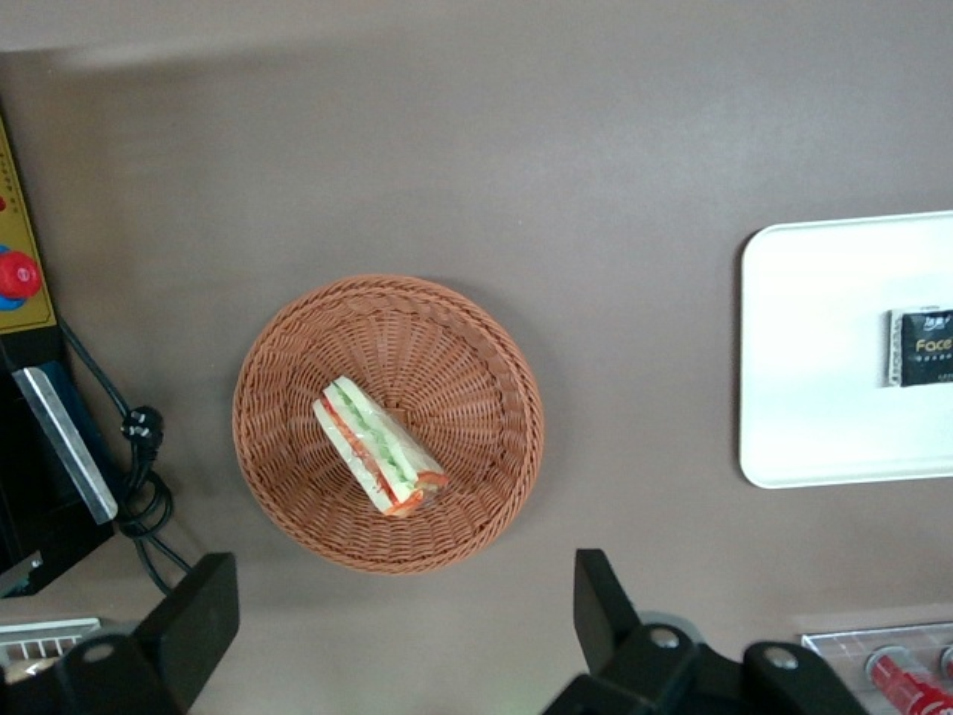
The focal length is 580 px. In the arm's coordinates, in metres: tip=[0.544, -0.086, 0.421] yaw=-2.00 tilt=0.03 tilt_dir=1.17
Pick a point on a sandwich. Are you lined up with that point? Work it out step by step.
Sandwich: at (375, 446)
Going straight down, the gripper lands at: (479, 350)
Offset right in the picture ≈ -0.089 m
Offset up in the picture ≈ -0.074 m
Picture right, in the arm's axes = (cos(yaw), sin(yaw)) = (cos(-2.00), sin(-2.00)) = (-0.416, -0.909)
Picture up, in the arm's axes = (-sin(yaw), cos(yaw)) = (0.909, -0.416)
Move = offset right × picture right + offset up × picture up = -0.089 × (-0.416, -0.909) + (-0.074) × (0.909, -0.416) = (-0.030, 0.112) m
New position = tip + move = (0.544, -0.086) + (-0.030, 0.112) = (0.514, 0.026) m
Distance to move = √((-0.030)² + 0.112²) = 0.116 m
Lined up (within 0.02 m)? 0.116 ≥ 0.02, so no
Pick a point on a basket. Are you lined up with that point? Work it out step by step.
Basket: at (478, 358)
Going straight down, the gripper lands at: (479, 350)
Offset right in the picture ≈ 0.000 m
Offset up in the picture ≈ -0.009 m
Picture right, in the arm's axes = (cos(yaw), sin(yaw)) = (cos(-2.00), sin(-2.00)) = (-0.416, -0.909)
Picture up, in the arm's axes = (-sin(yaw), cos(yaw)) = (0.909, -0.416)
Move = offset right × picture right + offset up × picture up = 0.000 × (-0.416, -0.909) + (-0.009) × (0.909, -0.416) = (-0.008, 0.004) m
New position = tip + move = (0.544, -0.086) + (-0.008, 0.004) = (0.536, -0.082) m
Distance to move = √((-0.008)² + 0.004²) = 0.009 m
Lined up (within 0.02 m)? 0.009 < 0.02, so yes
